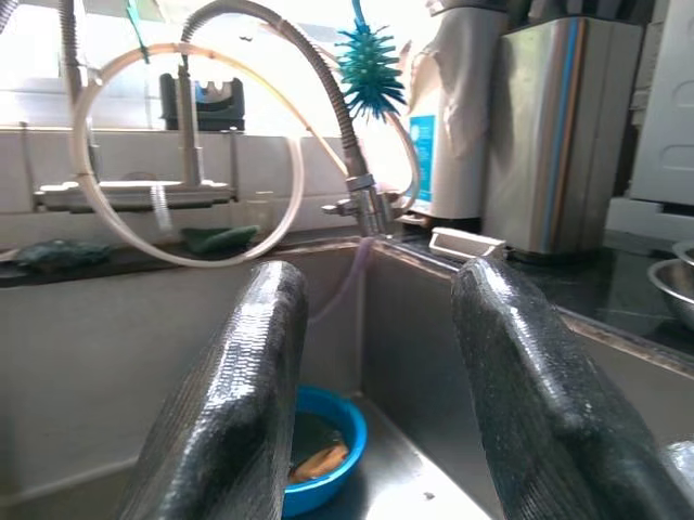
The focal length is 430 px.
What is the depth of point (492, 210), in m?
0.478
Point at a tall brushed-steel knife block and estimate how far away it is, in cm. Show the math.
Location: (565, 70)
Endpoints: (490, 127), (619, 148)
Apparent span = √((619 - 490)² + (148 - 127)²) = 131 px
Actual span ≈ 12.8 cm
Depth = focal length · actual span / apparent span = 430 · 12.8 / 131 = 42.0 cm
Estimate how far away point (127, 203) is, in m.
0.422
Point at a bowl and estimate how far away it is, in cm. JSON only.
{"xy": [305, 497], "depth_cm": 39.1}
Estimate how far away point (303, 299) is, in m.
0.094
